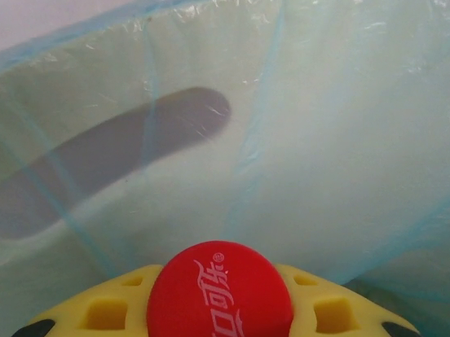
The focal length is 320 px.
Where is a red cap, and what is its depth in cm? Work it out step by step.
Location: (220, 306)
Edges: (148, 301), (290, 301)
Size in the image = 290 - 148 = 142 px
Actual size: about 3.0 cm
Depth = focal length * actual size / size in the image = 320 * 3.0 / 142 = 6.8 cm
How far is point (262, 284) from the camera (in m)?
0.07
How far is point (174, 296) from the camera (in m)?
0.06
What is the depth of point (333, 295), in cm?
7.0
